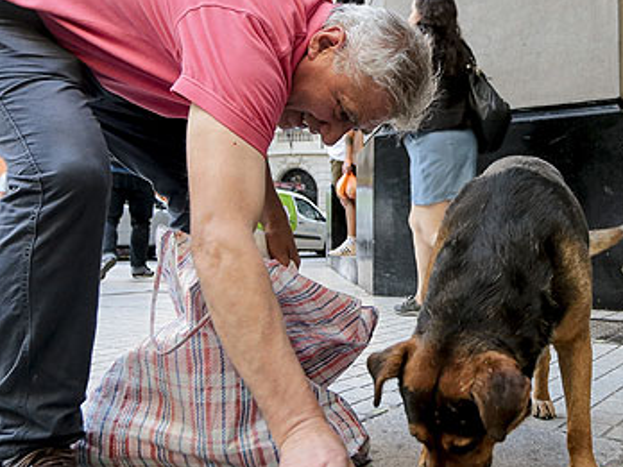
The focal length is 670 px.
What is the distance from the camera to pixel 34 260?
199cm

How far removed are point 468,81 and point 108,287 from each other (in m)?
5.64

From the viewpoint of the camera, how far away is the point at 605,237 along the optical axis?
3084 mm

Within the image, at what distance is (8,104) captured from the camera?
2.10 m

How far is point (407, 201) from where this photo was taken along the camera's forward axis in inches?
267

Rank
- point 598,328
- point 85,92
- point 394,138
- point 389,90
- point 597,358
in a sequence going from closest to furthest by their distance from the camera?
point 389,90
point 85,92
point 597,358
point 598,328
point 394,138

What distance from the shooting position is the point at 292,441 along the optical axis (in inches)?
57.0

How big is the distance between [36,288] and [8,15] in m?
0.85

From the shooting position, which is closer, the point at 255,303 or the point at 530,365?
the point at 255,303

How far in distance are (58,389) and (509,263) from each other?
1363mm

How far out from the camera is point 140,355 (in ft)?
7.22

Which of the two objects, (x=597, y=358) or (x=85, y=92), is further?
(x=597, y=358)

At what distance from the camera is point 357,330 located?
2.29 metres

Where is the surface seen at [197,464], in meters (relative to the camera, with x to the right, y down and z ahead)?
(-0.34, 0.70, 2.11)

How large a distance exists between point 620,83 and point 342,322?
4232 mm

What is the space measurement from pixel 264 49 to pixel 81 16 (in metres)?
0.67

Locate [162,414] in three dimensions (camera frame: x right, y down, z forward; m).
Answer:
(-0.45, 0.56, 2.16)

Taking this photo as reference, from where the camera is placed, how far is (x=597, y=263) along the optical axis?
5.39 meters

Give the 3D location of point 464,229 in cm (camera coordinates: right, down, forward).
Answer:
(52, -1, 223)

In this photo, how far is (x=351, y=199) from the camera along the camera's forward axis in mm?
10046

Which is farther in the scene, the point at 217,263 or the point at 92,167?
the point at 92,167

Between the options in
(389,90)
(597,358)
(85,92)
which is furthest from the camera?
(597,358)

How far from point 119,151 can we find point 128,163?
14 centimetres
